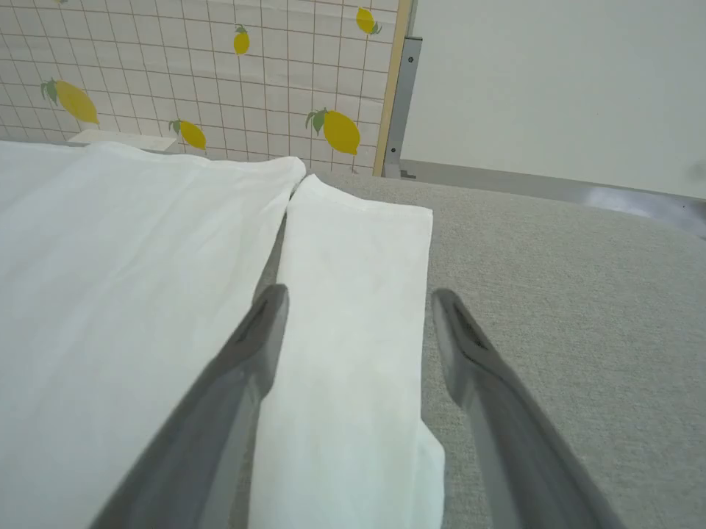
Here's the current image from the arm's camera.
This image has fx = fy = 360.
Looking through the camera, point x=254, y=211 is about 9.5 in away.
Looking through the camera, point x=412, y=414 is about 5.7 in away.
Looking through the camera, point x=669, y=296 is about 9.5 in away.
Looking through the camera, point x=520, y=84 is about 34.0 in away.
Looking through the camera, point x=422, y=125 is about 37.0 in away.
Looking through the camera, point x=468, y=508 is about 4.9 in away.
